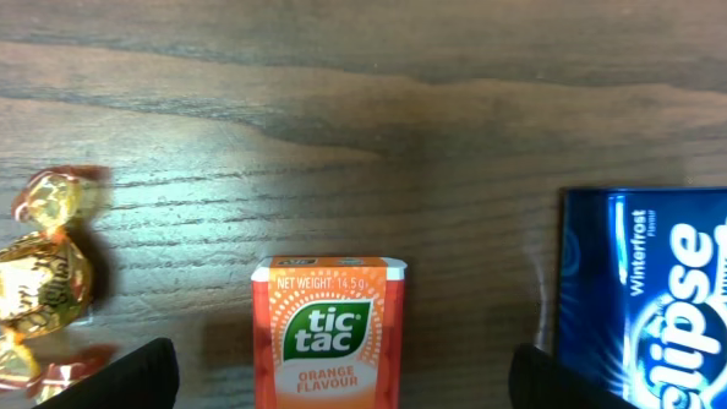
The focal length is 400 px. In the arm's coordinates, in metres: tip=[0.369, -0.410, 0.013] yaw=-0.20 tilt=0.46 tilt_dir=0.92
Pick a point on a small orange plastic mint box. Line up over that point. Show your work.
Small orange plastic mint box: pixel (328, 305)
Going straight down, the gripper lands at: (334, 362)
Gap right in the picture ≈ -0.002 m
Gap up in the picture ≈ 0.015 m
Picture right, in the arm's axes = (cos(yaw), sin(yaw)) = (cos(-0.20), sin(-0.20)) = (0.980, -0.199)
Picture up, in the arm's axes = (-sin(yaw), cos(yaw)) = (0.199, 0.980)
Move = gap right × picture right + gap up × picture up = -0.002 × (0.980, -0.199) + 0.015 × (0.199, 0.980) = (0.001, 0.015) m
New position = tip + move = (0.369, -0.410) + (0.001, 0.015) = (0.370, -0.395) m
Distance to move = √(0.001² + 0.015²) = 0.015 m
Lined up before the move (within 0.02 m)? 0.015 < 0.02, so yes
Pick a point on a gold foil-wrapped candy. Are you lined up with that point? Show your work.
Gold foil-wrapped candy: pixel (31, 288)
Going straight down, the gripper lands at: (334, 362)
Gap right in the picture ≈ -0.074 m
Gap up in the picture ≈ 0.019 m
Picture right, in the arm's axes = (cos(yaw), sin(yaw)) = (cos(-0.20), sin(-0.20)) = (0.980, -0.199)
Picture up, in the arm's axes = (-sin(yaw), cos(yaw)) = (0.199, 0.980)
Move = gap right × picture right + gap up × picture up = -0.074 × (0.980, -0.199) + 0.019 × (0.199, 0.980) = (-0.069, 0.033) m
New position = tip + move = (0.369, -0.410) + (-0.069, 0.033) = (0.300, -0.377) m
Distance to move = √((-0.069)² + 0.033²) = 0.076 m
Lined up (within 0.02 m)? 0.076 ≥ 0.02, so no
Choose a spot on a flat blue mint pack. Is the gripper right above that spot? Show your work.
Flat blue mint pack: pixel (656, 294)
Going straight down, the gripper lands at: (334, 362)
Gap right in the picture ≈ 0.081 m
Gap up in the picture ≈ 0.017 m
Picture right, in the arm's axes = (cos(yaw), sin(yaw)) = (cos(-0.20), sin(-0.20)) = (0.980, -0.199)
Picture up, in the arm's axes = (-sin(yaw), cos(yaw)) = (0.199, 0.980)
Move = gap right × picture right + gap up × picture up = 0.081 × (0.980, -0.199) + 0.017 × (0.199, 0.980) = (0.083, 0.001) m
New position = tip + move = (0.369, -0.410) + (0.083, 0.001) = (0.452, -0.409) m
Distance to move = √(0.083² + 0.001²) = 0.083 m
Lined up (within 0.02 m)? 0.083 ≥ 0.02, so no
